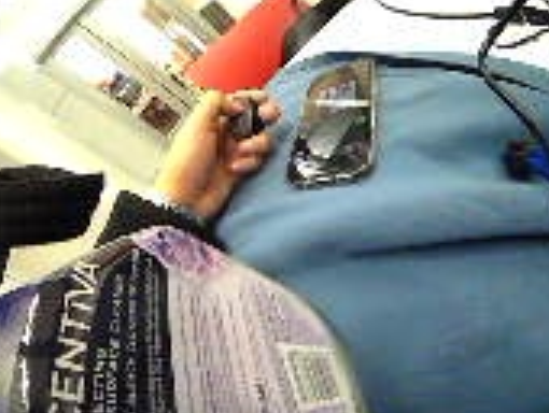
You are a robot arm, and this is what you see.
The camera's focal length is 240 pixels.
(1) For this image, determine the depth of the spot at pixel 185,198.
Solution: roughly 9.3 in
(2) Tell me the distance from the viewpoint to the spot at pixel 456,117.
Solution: roughly 6.1 in
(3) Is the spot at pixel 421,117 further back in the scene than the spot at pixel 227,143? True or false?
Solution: false
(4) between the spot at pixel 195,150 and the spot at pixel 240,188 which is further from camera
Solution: the spot at pixel 240,188
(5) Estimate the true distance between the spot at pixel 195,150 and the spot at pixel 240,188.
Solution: roughly 2.7 in
